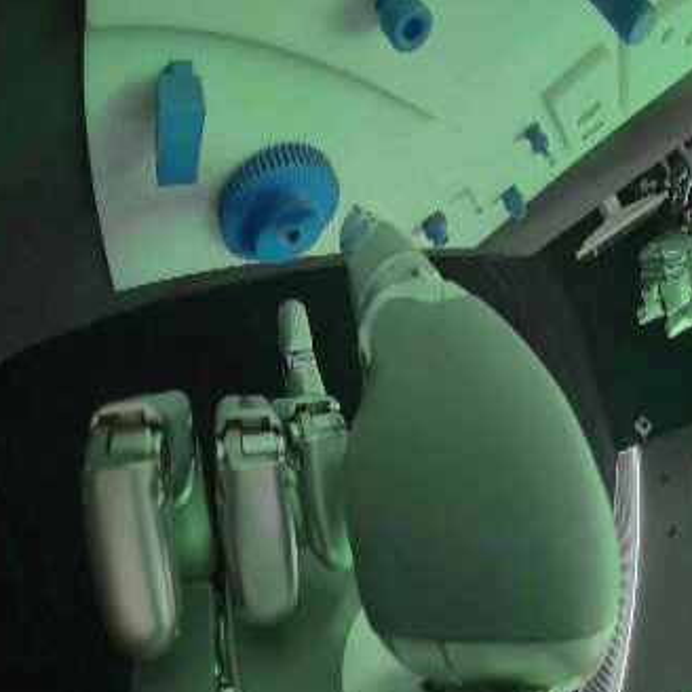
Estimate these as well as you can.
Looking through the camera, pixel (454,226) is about 11 in away.
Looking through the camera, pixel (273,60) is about 3 in away.
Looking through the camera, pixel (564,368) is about 54 in away.
